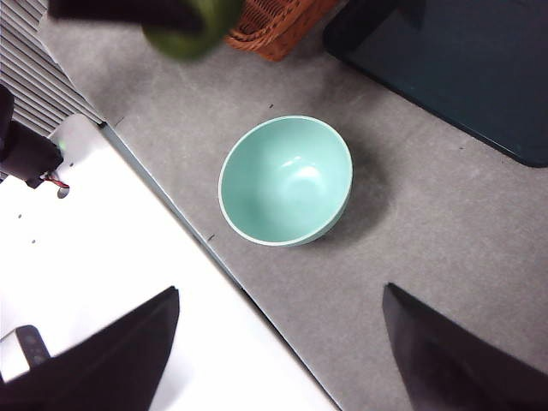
Viewed through the wrist-mounted camera, the avocado seen at (190,32) is displaced vertically from the gripper's boresight by 8 centimeters up.
Relative to the end effector, the avocado seen at (190,32) falls on the left.
The Euclidean distance from the gripper fingertips to the bowl seen at (286,181) is 26 centimeters.
Looking down the gripper's axis, the fingertips are behind the avocado seen at (190,32) by 12 centimeters.
